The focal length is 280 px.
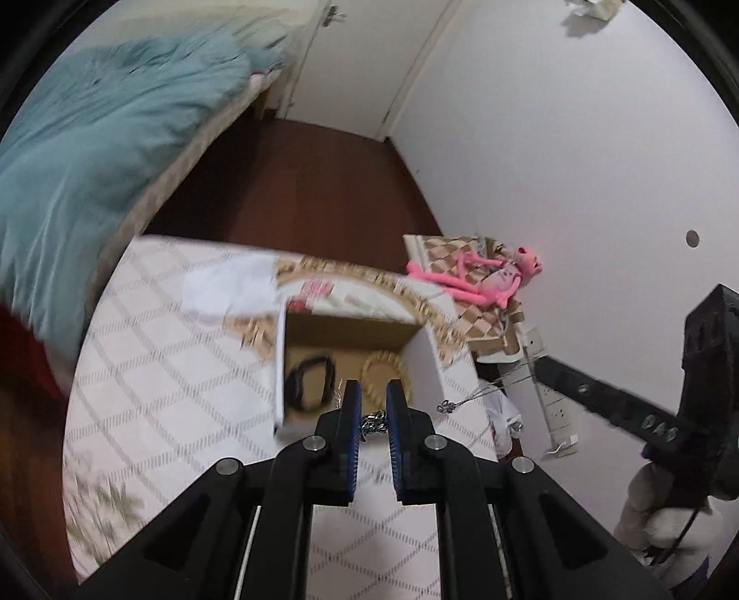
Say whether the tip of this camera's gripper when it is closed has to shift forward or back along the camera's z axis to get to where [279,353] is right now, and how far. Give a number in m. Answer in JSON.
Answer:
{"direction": "forward", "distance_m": 0.122}

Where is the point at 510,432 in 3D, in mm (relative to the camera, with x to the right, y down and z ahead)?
(432, 368, 747)

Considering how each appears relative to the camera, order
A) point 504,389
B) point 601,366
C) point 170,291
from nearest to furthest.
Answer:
point 170,291
point 601,366
point 504,389

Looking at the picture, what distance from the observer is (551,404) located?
740mm

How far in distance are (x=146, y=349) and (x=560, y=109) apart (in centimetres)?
132.2

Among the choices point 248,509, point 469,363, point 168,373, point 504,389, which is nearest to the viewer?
point 248,509

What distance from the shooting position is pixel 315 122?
6.222 feet

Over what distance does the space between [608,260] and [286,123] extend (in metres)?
2.224

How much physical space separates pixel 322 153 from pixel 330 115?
1.919 ft

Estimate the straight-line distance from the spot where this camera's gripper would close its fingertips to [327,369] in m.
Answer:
0.203

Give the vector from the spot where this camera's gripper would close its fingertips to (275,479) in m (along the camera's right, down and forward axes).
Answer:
(-0.027, 0.013, -0.062)

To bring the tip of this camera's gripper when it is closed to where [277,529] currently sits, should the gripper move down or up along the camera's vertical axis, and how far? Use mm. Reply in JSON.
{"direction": "down", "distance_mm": 18}

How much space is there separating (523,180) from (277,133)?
5.298ft

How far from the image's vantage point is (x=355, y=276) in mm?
448

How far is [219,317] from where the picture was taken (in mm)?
316

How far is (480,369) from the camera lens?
1007 millimetres

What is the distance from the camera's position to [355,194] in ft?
4.772

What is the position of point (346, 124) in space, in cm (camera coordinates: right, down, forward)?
(-20.3, -155.8, 195.3)

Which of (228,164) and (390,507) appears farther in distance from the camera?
(228,164)

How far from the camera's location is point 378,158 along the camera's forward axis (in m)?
1.896

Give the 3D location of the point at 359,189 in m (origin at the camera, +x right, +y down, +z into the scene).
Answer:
(-0.064, -0.708, 1.501)

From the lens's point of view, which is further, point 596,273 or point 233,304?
point 596,273

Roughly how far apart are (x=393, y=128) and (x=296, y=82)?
0.905 m

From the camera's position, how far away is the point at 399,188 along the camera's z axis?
5.570 ft

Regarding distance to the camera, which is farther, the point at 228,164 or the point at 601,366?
the point at 228,164

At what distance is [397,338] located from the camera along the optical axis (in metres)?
0.366

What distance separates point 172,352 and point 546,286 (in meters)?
0.985
